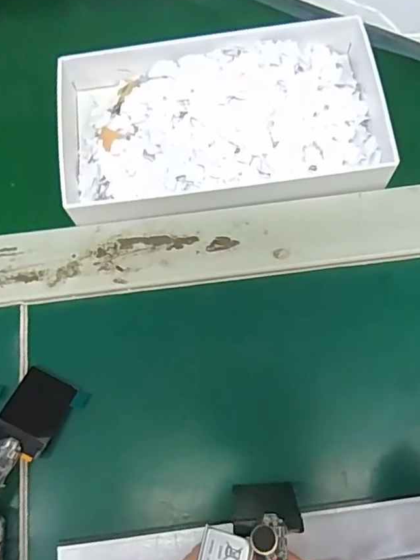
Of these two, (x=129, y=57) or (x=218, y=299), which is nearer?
(x=218, y=299)

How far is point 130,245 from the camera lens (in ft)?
0.868

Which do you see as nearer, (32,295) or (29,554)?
(29,554)

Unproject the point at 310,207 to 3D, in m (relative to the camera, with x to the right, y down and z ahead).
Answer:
(0.054, -0.039, 0.266)

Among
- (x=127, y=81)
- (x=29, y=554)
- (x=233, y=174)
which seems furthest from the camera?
(x=127, y=81)

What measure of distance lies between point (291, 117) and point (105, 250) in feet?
0.414

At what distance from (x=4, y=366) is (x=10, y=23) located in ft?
1.682

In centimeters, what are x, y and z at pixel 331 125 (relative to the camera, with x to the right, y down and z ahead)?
(6.7, -8.5, 27.4)

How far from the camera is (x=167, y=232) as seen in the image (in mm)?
265

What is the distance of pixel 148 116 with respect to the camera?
28.0cm

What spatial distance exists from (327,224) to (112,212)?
11.6 cm

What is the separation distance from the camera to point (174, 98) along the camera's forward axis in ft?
0.928

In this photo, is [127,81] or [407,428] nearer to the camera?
[407,428]

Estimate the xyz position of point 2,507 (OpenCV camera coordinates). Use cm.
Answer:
(-9.6, 10.5, 22.1)

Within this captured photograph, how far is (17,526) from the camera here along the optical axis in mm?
220

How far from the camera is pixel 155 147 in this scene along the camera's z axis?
0.274 metres

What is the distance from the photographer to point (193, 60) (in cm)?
28.8

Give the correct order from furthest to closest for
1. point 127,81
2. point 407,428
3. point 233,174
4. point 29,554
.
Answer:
point 127,81
point 233,174
point 407,428
point 29,554

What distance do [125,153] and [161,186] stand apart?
28 millimetres

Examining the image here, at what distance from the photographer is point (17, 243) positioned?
0.269 meters

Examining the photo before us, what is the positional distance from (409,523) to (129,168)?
22.1 centimetres

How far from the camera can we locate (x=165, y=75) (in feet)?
0.944

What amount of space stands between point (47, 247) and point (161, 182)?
0.071m
